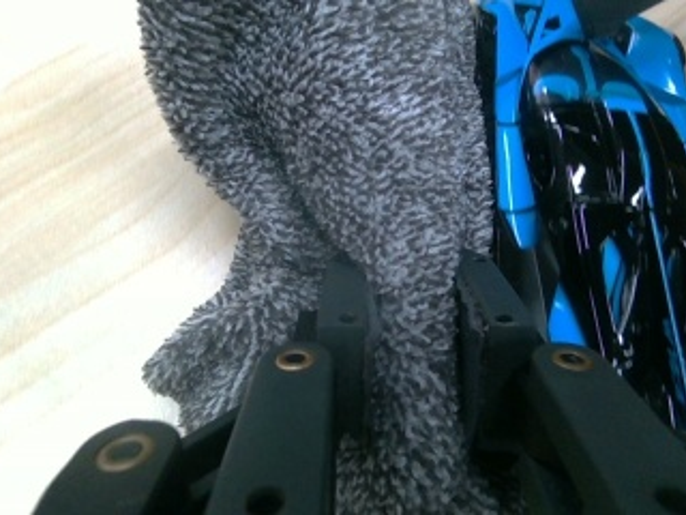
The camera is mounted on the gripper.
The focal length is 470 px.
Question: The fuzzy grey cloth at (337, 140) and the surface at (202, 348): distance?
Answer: about 4.8 centimeters

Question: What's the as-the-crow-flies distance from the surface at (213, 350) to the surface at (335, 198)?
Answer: about 4.0 centimeters

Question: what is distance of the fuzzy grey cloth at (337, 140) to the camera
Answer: about 7.7 centimeters

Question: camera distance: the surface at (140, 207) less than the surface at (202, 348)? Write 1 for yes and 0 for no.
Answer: 0

